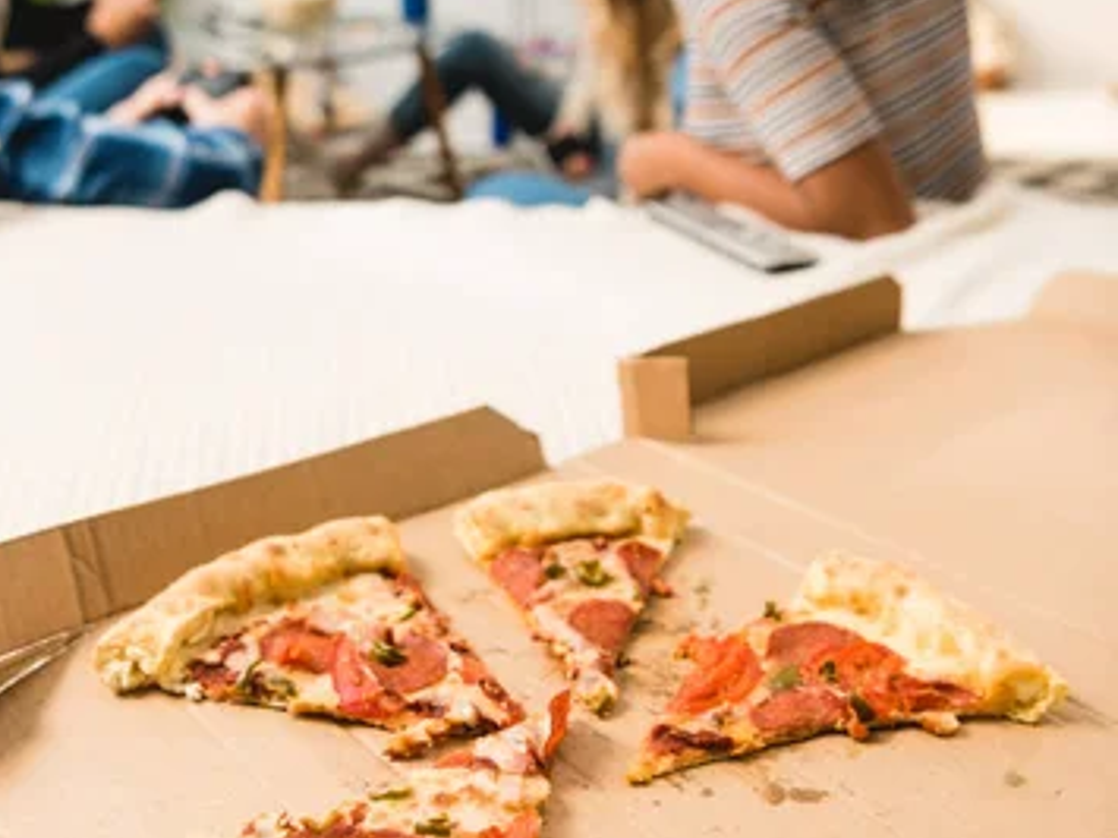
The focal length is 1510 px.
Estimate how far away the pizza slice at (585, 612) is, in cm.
76.4
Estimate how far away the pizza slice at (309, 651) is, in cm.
67.8
